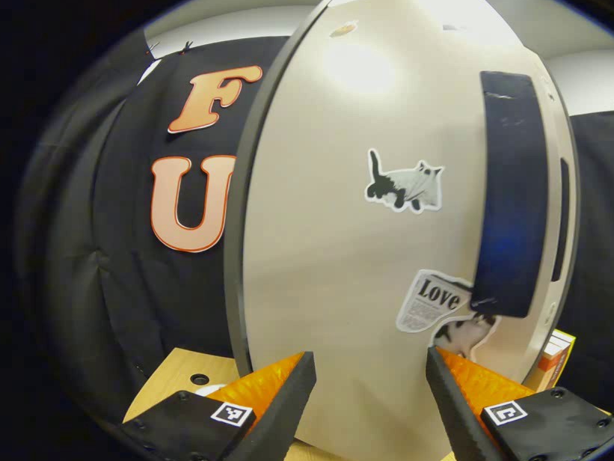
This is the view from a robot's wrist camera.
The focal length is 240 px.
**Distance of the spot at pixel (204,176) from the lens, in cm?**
approximately 67.0 centimetres

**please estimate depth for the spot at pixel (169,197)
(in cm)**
approximately 67.9 centimetres

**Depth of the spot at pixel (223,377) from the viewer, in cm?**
approximately 57.5 centimetres

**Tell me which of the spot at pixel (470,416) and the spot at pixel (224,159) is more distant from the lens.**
the spot at pixel (224,159)

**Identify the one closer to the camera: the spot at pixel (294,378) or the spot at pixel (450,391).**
the spot at pixel (450,391)

